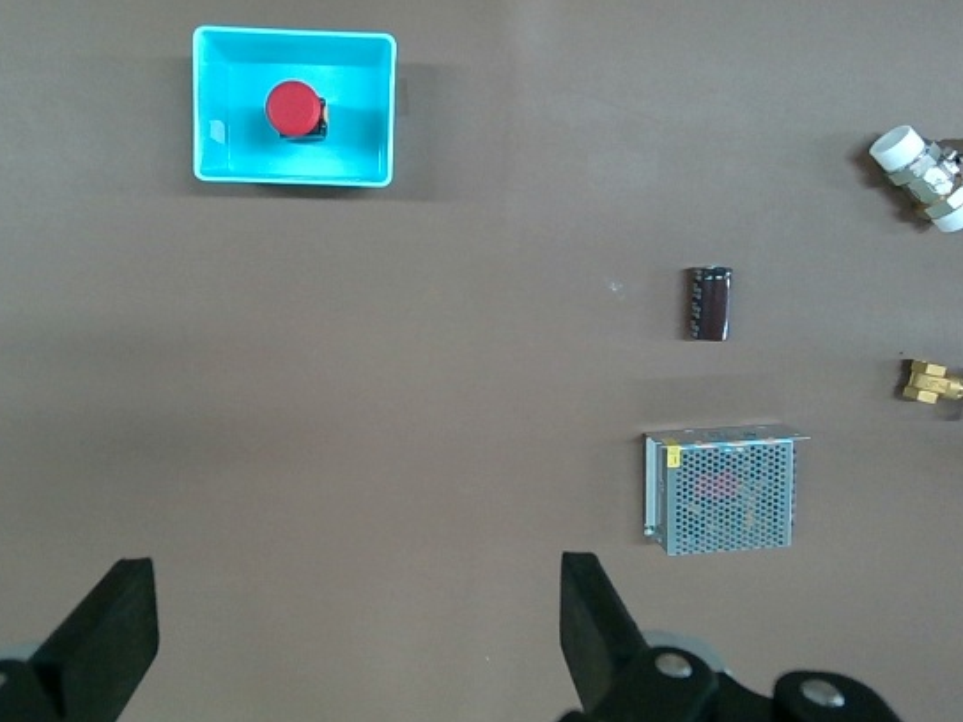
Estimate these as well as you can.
Set the gripper width for the red button seen at (291,101): how wide is it, in centimetres? Number only.
3.9
In terms of depth, which comes first from the camera: the red button seen at (291,101) or the capacitor seen at (708,321)?
red button
